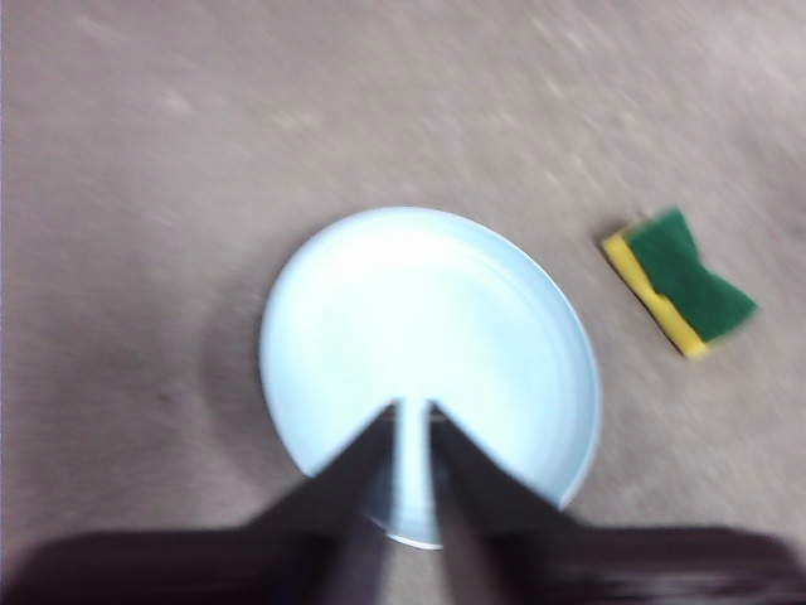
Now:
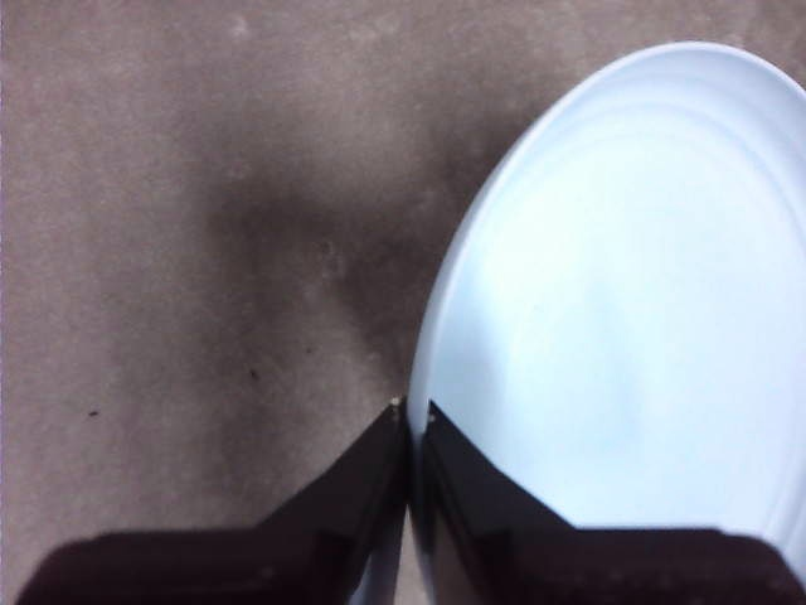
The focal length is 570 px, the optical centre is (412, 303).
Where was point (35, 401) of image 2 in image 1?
out of view
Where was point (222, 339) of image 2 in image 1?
[138, 367]
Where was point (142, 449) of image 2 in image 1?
[43, 473]
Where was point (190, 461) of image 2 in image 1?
[94, 486]
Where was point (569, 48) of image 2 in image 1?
[455, 153]
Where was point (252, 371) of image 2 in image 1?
[167, 398]
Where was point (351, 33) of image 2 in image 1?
[276, 120]
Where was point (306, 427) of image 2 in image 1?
[220, 453]
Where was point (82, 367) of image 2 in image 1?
out of view
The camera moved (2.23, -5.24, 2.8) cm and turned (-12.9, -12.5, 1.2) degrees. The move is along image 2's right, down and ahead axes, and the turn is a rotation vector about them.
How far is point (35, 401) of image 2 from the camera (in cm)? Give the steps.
In image 1: out of view, so can't triangulate
Depth by eye ~ 26.9 cm
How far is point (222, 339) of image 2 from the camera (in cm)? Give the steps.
In image 1: (138, 367)
Lens distortion: small
Corrected for the turn = (138, 367) rotated by (12.9, 12.5, -1.2) degrees = (279, 242)
Parallax in y = 242 - 339 = -97 px
Pixels from centre = 242 - 303 = -61 px
Depth = (focal length * move down - pixels from centre * move ahead) / parallax = (570 * (-5.24) - (-61) * 2.8) / (-97) = (-2986.8 - (-170.8)) / (-97) = -2816 / (-97) = 29.0 cm
